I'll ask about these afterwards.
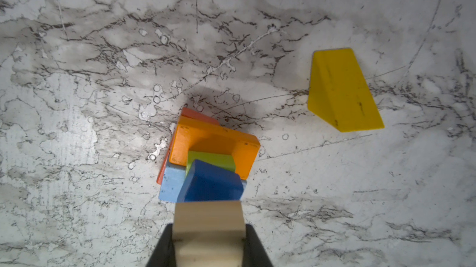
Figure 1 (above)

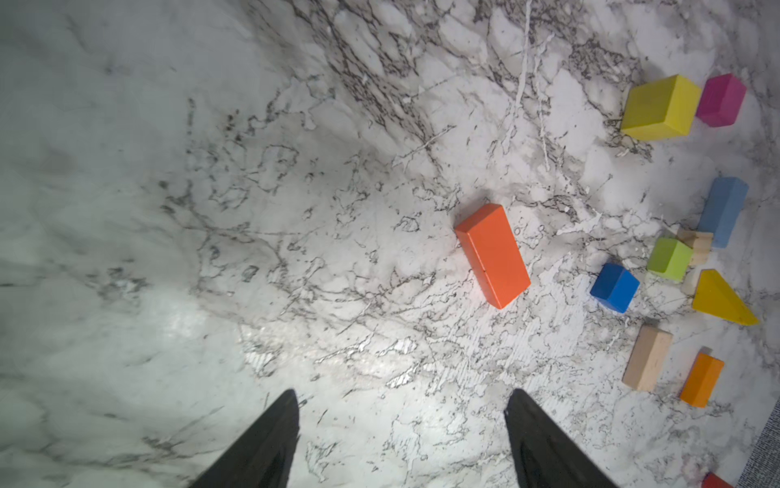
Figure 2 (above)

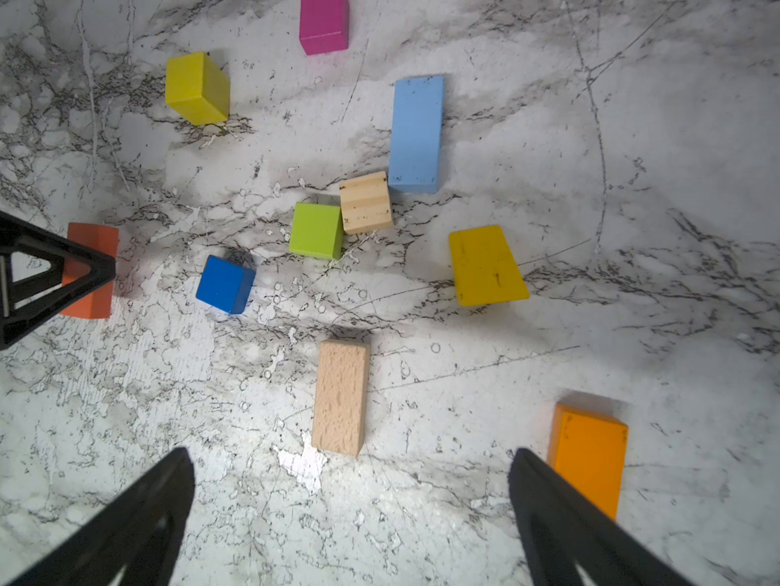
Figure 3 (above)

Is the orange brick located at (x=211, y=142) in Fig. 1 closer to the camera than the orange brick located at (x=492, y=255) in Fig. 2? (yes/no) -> yes
